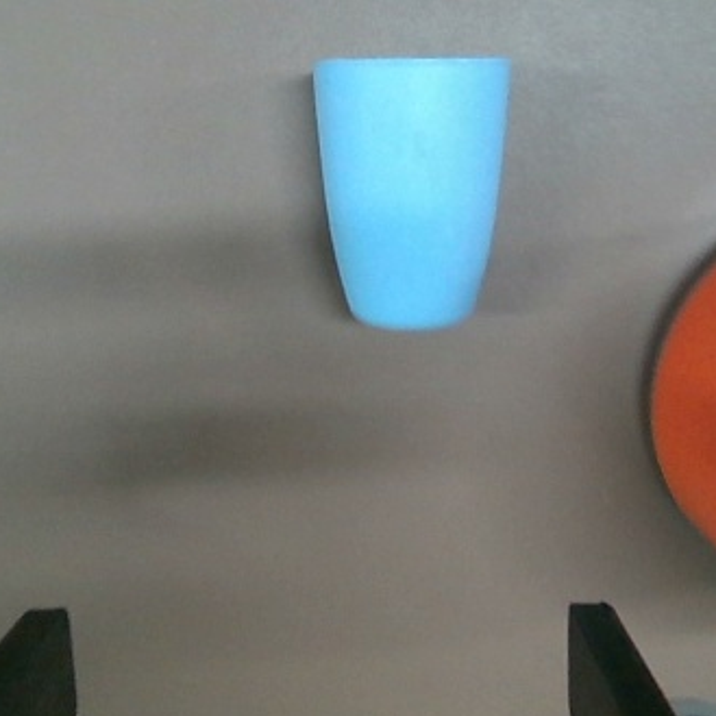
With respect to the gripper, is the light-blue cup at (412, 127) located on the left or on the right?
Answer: right
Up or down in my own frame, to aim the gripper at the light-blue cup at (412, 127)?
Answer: up
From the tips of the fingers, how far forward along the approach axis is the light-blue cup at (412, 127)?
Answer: 15.5cm
